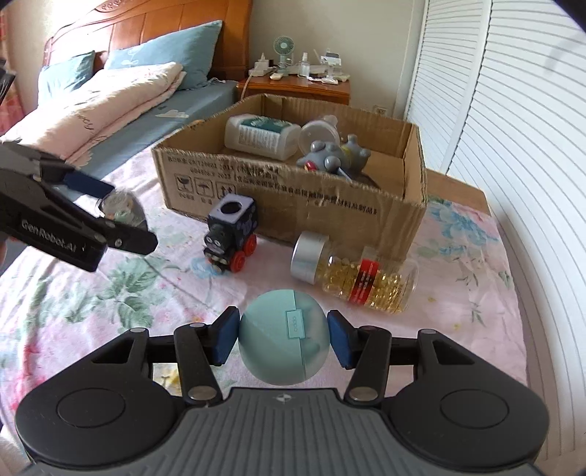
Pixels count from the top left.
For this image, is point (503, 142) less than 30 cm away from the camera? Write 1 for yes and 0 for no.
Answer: 0
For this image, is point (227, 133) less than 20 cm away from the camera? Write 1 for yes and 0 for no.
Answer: 0
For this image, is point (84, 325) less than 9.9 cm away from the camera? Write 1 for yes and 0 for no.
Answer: 0
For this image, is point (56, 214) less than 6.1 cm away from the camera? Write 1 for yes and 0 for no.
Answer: 0
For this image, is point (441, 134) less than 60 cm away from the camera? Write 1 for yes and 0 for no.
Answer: 0
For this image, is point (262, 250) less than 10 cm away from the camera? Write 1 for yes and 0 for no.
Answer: 0
